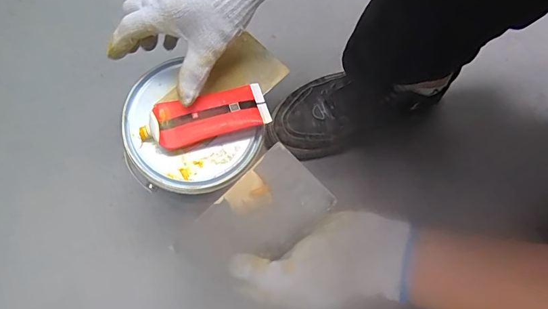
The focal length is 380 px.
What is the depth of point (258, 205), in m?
0.331
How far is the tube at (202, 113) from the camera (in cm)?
39.8
